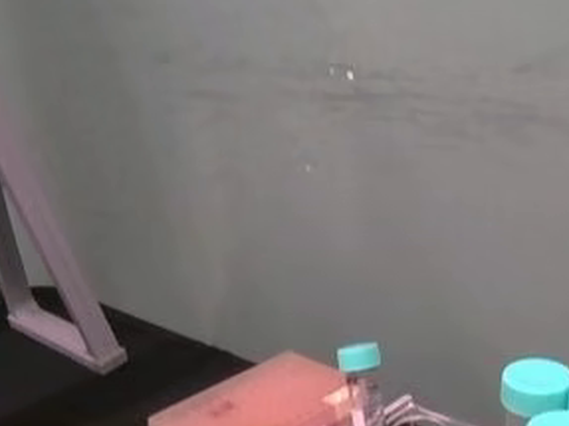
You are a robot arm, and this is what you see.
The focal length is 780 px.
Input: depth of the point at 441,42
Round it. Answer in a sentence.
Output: From where the picture was taken, the point at 441,42 is about 0.78m away.
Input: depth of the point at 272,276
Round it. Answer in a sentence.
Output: From where the picture was taken, the point at 272,276 is about 1.08m away.
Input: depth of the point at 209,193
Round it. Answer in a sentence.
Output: From where the picture was taken, the point at 209,193 is about 1.14m away.
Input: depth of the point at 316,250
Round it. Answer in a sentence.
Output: From where the picture was taken, the point at 316,250 is about 1.00m away.
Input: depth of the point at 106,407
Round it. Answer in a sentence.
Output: From where the picture was taken, the point at 106,407 is about 0.64m away.
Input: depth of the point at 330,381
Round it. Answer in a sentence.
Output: From where the picture was taken, the point at 330,381 is about 0.52m away.
